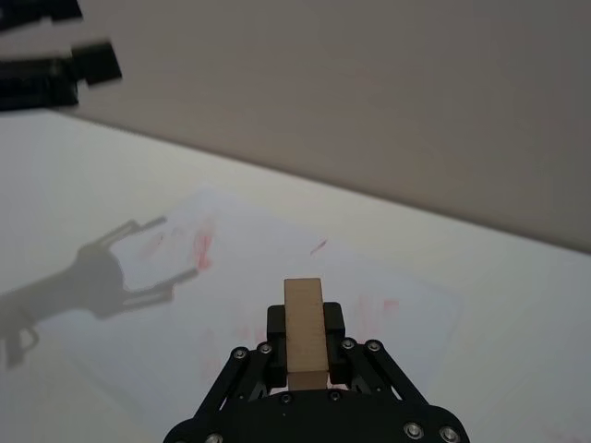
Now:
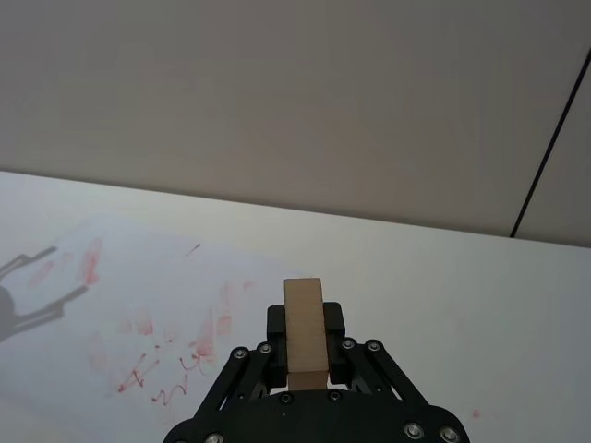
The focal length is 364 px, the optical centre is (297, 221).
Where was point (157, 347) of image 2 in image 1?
hidden
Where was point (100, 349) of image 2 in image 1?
[210, 350]
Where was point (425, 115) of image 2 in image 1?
out of view
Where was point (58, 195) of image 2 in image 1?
[170, 161]
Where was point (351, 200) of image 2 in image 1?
[507, 215]
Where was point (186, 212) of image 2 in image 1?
[307, 200]
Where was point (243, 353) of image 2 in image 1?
on the gripper
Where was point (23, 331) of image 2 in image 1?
[131, 310]
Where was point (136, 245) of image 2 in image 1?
[251, 231]
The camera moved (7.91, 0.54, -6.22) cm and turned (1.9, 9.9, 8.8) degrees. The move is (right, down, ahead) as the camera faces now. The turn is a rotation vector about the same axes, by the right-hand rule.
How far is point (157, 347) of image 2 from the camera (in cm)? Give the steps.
Match in image 1: hidden, so can't triangulate
Estimated depth ~ 31.5 cm
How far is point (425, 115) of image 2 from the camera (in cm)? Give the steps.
Match in image 1: out of view, so can't triangulate
Estimated depth ~ 38.8 cm
